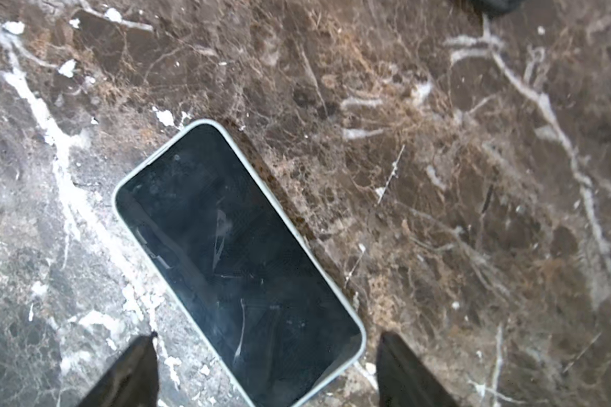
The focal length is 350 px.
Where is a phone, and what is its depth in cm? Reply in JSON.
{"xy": [282, 328], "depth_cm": 19.2}
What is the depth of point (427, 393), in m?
0.070
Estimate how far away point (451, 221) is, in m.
0.200
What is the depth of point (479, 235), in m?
0.200
